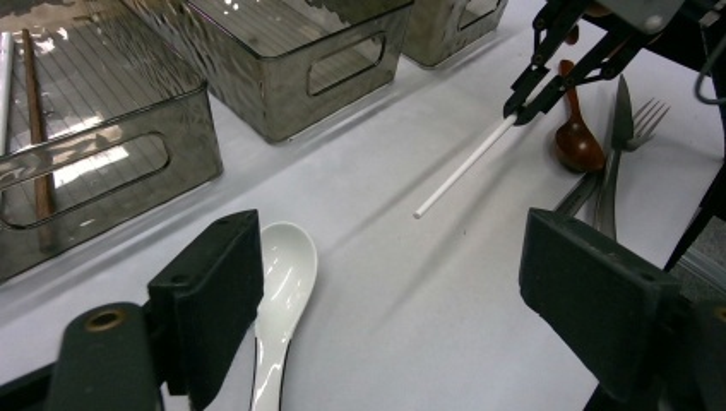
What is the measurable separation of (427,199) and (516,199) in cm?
7.3

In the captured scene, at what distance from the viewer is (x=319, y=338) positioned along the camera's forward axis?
20.9 centimetres

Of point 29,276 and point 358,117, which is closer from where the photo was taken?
point 29,276

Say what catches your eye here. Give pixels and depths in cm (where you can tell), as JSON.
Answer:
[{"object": "white chopstick", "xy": [463, 166]}, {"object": "white ceramic spoon", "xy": [283, 283], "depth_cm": 22.5}]

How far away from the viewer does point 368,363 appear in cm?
20.5

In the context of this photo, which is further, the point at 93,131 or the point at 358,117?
the point at 358,117

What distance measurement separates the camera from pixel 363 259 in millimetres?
242

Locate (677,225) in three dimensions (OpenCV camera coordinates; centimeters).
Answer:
(25.5, 1.6, 29.7)

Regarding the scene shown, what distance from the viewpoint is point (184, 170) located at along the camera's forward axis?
0.237 m

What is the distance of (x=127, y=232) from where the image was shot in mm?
232

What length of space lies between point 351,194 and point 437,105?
0.452 feet

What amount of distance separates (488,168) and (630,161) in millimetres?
144

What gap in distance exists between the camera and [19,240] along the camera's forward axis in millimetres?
191

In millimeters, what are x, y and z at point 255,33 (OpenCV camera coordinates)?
(-107, -175, 375)

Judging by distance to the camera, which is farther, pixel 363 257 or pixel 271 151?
pixel 271 151

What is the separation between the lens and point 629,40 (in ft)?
0.717

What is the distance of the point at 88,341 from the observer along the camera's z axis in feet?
0.184

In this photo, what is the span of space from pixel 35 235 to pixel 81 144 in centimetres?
6.0
